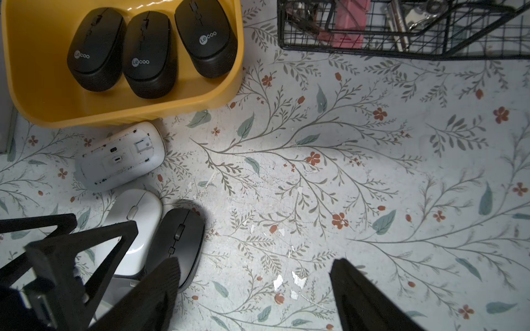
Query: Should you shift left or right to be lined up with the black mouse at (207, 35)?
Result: left
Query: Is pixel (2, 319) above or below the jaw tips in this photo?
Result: Below.
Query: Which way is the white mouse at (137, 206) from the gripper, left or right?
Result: left
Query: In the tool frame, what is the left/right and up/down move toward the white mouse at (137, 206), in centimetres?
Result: left 14.7, then down 5.8
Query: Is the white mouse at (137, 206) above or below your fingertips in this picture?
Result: Above.
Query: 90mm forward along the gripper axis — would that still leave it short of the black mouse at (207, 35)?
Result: Yep.
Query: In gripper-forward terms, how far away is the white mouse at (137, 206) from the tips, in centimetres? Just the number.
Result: 11.6
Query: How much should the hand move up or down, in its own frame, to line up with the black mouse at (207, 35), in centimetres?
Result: up 11.4
